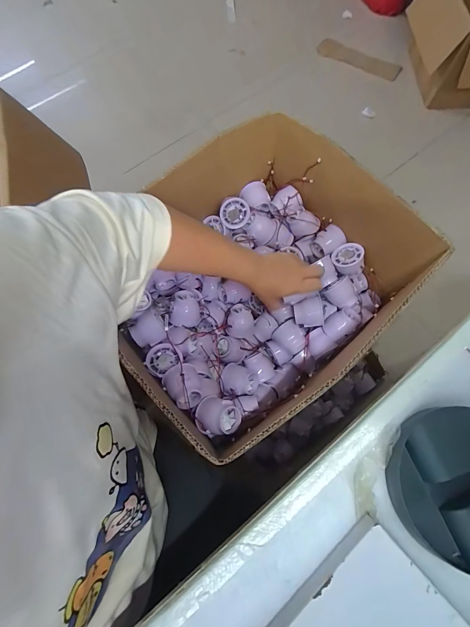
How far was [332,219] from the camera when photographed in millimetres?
600

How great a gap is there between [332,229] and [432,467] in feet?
1.41

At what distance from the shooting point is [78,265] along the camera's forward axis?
291mm

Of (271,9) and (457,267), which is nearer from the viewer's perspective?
(457,267)

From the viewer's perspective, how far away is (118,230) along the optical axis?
0.34 metres

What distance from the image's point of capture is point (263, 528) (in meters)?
0.34

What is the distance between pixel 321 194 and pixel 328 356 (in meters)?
0.30

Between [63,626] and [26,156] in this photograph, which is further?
[26,156]

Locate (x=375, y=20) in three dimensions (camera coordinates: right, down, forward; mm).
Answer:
(728, -1515, 1610)

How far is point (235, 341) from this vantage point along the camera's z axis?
601mm

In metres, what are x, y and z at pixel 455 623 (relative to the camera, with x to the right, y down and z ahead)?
(0.221, 0.310, 0.307)

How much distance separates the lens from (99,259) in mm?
321

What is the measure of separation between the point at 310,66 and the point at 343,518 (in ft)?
6.48

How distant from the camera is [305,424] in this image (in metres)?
0.76

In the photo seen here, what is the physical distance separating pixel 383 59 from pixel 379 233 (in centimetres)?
163.0

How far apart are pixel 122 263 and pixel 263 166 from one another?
15.42 inches

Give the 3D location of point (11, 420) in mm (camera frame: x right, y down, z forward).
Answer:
(-183, 88, 252)

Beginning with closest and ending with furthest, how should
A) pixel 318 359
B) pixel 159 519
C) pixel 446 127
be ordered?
pixel 159 519
pixel 318 359
pixel 446 127

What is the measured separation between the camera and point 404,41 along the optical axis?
5.241 feet

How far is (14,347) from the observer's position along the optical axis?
233 millimetres

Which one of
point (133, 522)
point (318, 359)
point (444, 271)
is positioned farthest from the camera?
point (444, 271)

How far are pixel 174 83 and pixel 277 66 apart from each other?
54.6 centimetres

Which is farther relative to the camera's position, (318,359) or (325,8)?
(325,8)
